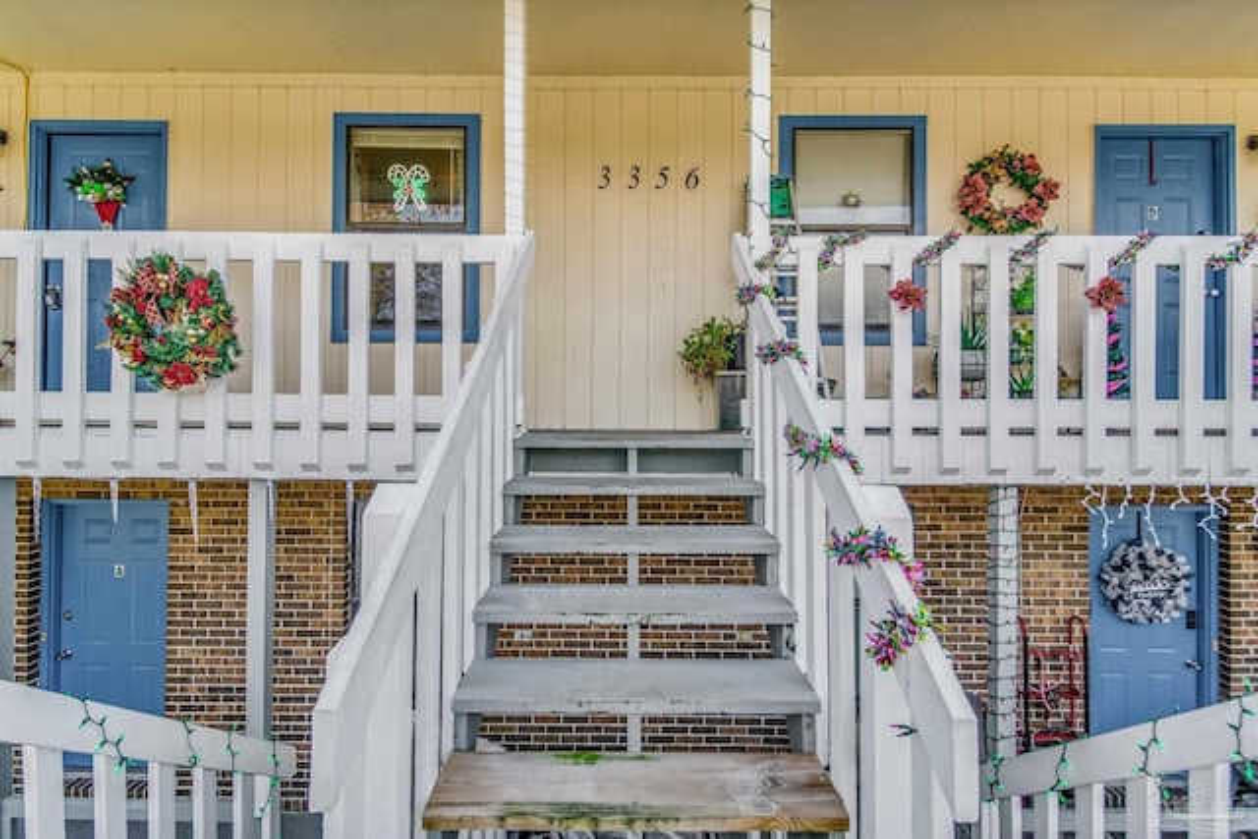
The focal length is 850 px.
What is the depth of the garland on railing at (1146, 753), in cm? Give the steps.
Endpoints: (1149, 722), (1166, 801)
Actual size ≈ 17.7 cm
Size in the image = sqrt((1166 - 1149)^2 + (801 - 722)^2) = 81 px
Depth = focal length * actual size / size in the image = 850 * 17.7 / 81 = 185.7 cm
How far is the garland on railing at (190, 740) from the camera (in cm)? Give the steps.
Endpoints: (186, 719), (193, 768)
Actual size ≈ 13.9 cm
Size in the image = sqrt((193 - 186)^2 + (768 - 719)^2) = 49 px
Depth = focal length * actual size / size in the image = 850 * 13.9 / 49 = 241.1 cm
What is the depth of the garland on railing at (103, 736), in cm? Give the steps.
Endpoints: (79, 699), (139, 762)
Actual size ≈ 20.6 cm
Size in the image = sqrt((139 - 79)^2 + (762 - 699)^2) = 87 px
Depth = focal length * actual size / size in the image = 850 * 20.6 / 87 = 201.3 cm
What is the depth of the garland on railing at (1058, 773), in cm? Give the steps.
Endpoints: (1066, 741), (1055, 796)
Actual size ≈ 14.7 cm
Size in the image = sqrt((1066 - 1055)^2 + (796 - 741)^2) = 56 px
Depth = focal length * actual size / size in the image = 850 * 14.7 / 56 = 223.1 cm
